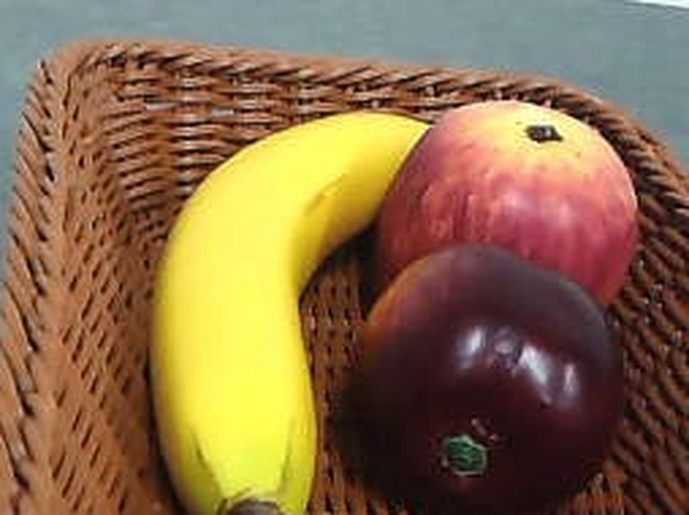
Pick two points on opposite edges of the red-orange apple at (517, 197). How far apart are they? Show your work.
Actual size ≈ 6.6 cm
Edge pixels: (392, 187), (638, 208)
Size in pixels = √((638 - 392)² + (208 - 187)²) = 247 px
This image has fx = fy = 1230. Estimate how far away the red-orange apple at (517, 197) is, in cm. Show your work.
Distance from the camera = focal length · actual size / size in pixels = 1230 · 6.6 / 247 = 32.9 cm
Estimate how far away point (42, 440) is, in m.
0.23
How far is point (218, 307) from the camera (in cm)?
29.4
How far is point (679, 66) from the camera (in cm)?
63.8
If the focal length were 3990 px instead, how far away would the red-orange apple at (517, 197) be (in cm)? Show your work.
Distance from the camera = focal length · actual size / size in pixels = 3990 · 6.6 / 247 = 106.6 cm
